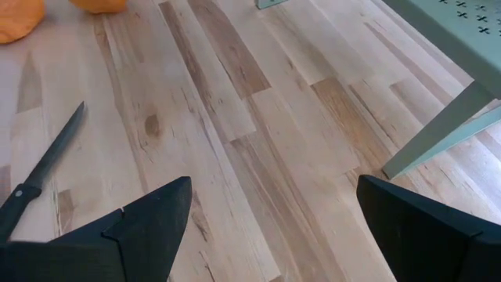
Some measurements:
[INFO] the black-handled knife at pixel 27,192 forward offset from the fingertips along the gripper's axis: 12.3 centimeters
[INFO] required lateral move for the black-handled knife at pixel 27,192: left
